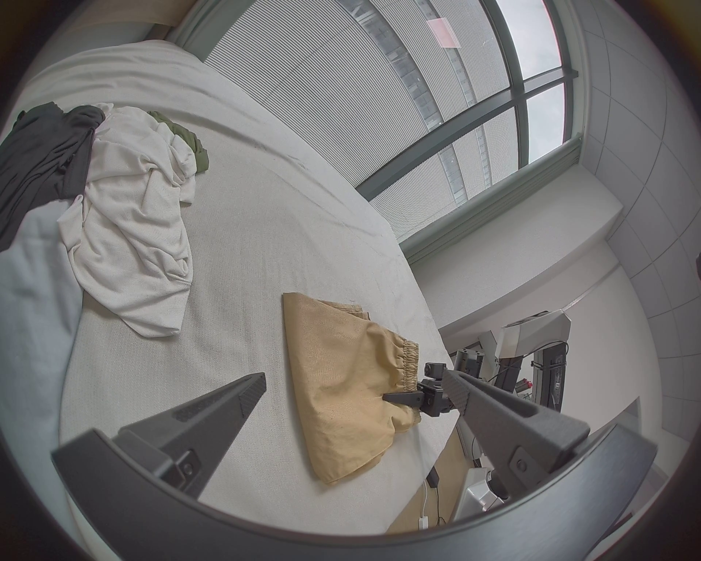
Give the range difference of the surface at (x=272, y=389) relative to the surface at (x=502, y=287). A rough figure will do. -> -1343 millimetres
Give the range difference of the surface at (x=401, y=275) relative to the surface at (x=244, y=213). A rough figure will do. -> 667 millimetres
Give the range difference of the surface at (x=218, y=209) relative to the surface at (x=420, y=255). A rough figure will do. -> -1652 millimetres
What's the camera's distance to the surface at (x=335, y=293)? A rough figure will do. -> 391 millimetres
